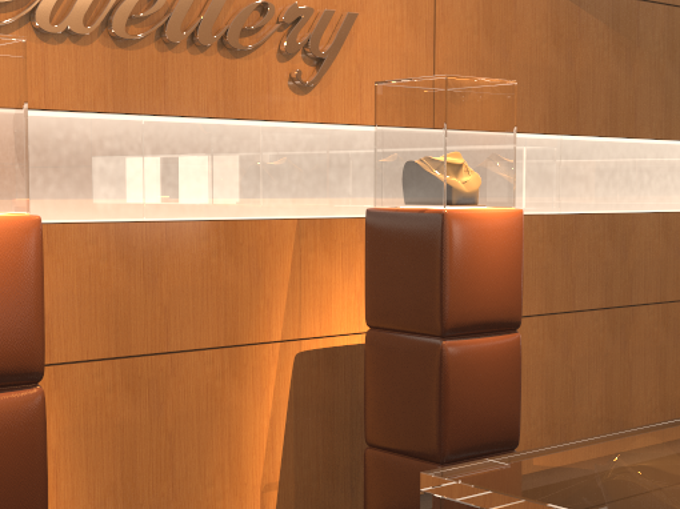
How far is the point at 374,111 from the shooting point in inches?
207

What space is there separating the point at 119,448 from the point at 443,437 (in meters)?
1.24

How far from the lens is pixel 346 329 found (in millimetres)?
5200

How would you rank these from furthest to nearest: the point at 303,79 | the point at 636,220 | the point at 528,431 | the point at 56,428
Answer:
the point at 636,220 → the point at 528,431 → the point at 303,79 → the point at 56,428

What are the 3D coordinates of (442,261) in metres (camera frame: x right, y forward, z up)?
(0.38, 4.45, -0.03)

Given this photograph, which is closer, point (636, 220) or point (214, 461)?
point (214, 461)

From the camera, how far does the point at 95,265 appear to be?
438cm

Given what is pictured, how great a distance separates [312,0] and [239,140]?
27.7 inches

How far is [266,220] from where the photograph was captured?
489cm

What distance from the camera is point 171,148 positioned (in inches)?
180

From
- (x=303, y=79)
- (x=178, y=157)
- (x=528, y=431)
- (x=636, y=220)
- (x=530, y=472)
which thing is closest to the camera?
(x=530, y=472)

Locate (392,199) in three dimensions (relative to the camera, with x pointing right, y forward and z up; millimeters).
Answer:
(208, 4685, 218)

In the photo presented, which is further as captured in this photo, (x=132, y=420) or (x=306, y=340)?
(x=306, y=340)

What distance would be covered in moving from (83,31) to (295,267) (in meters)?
1.34

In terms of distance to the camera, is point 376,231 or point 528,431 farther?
point 528,431

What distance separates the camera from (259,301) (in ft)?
16.0

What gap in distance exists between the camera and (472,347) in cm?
455

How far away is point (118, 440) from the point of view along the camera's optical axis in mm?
4475

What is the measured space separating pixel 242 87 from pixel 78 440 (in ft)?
5.05

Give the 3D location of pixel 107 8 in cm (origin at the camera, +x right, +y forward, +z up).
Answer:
(-85, 433, 89)

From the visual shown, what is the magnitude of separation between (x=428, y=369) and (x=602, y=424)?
2258mm

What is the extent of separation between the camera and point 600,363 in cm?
640

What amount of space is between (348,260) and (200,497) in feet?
3.99
